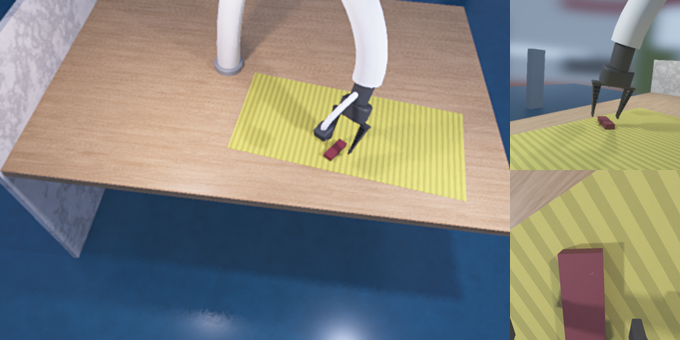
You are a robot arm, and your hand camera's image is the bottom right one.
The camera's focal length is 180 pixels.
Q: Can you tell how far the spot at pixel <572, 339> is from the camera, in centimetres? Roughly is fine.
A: I'd estimate 12 centimetres.
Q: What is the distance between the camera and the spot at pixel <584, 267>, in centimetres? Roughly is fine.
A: The depth is 11 centimetres.
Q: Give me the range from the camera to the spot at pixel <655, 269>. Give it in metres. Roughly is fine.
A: About 0.12 metres.
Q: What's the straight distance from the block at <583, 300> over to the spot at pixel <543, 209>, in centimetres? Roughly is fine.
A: 6 centimetres
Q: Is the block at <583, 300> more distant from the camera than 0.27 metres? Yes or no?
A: No.
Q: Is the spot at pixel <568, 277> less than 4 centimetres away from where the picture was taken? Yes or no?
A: No.
